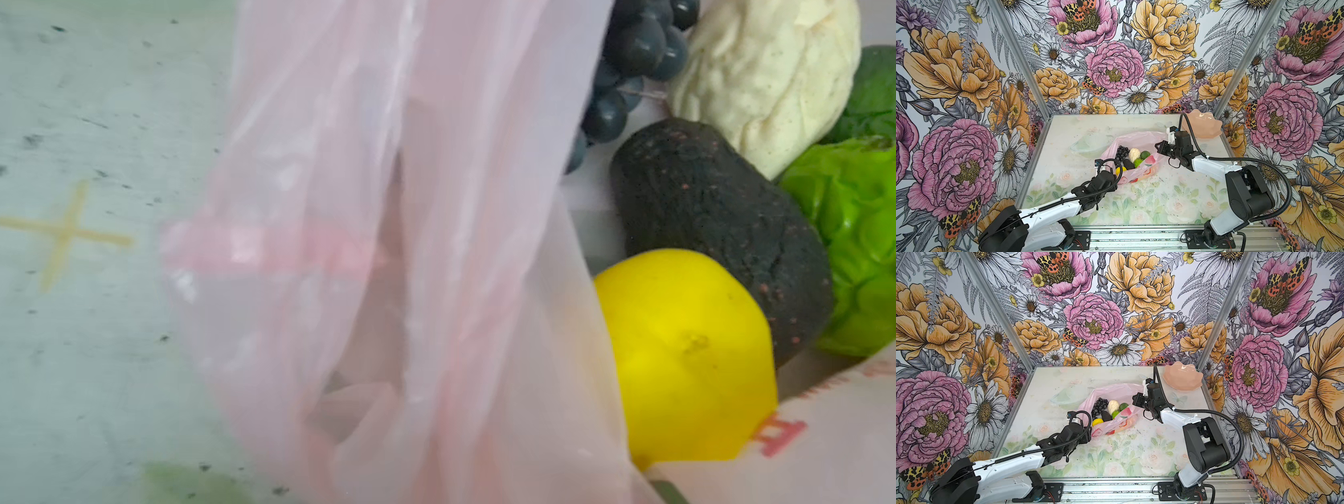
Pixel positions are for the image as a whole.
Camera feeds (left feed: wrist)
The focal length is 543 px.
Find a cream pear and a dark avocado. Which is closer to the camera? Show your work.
Cream pear: at (773, 59), depth ≈ 18.5 cm
Dark avocado: at (720, 226), depth ≈ 16.0 cm
Comparison: 16.0 < 18.5
Closer: dark avocado
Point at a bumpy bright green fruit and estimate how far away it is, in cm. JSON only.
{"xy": [894, 242], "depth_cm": 16.2}
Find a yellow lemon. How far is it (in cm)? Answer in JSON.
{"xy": [685, 360], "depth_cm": 13.1}
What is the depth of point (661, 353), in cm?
13.1
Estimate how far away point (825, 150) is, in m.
0.189
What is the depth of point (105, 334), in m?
0.152
